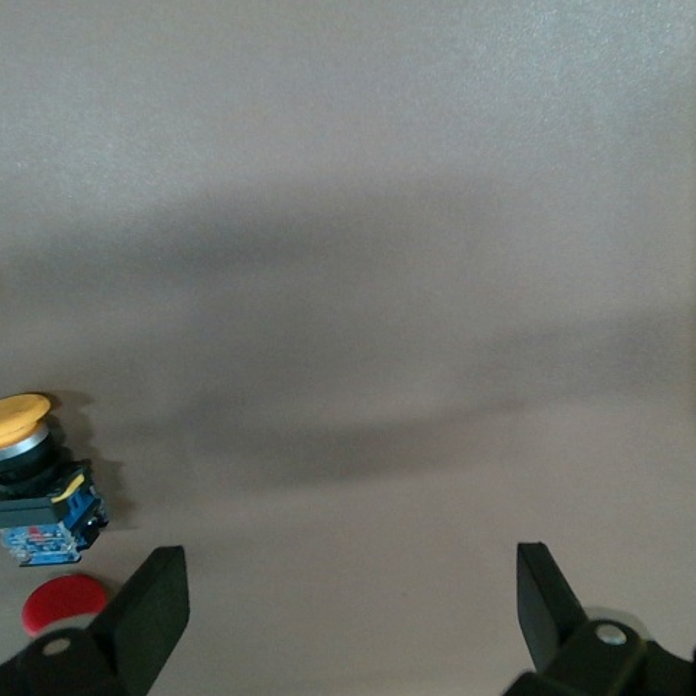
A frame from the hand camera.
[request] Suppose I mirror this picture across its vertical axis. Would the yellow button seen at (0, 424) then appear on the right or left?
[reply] Right
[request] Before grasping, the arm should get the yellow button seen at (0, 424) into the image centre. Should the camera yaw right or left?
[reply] Left
